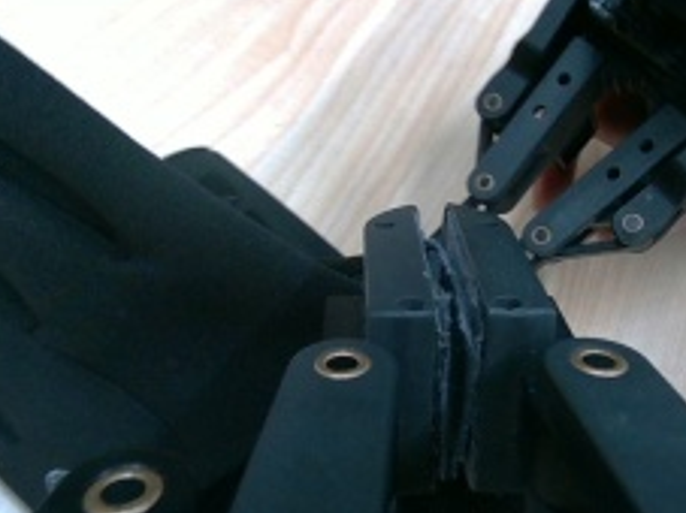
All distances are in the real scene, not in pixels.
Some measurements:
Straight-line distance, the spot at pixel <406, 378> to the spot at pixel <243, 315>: 10.6 centimetres.
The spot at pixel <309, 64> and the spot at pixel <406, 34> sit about 5.2 centimetres from each other.
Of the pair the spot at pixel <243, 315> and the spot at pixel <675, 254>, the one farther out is the spot at pixel <675, 254>.
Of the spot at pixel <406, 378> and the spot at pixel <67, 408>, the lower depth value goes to the spot at pixel <406, 378>.
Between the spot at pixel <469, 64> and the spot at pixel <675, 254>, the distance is 11.7 centimetres.
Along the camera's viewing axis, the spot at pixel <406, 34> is 28.7 centimetres out.
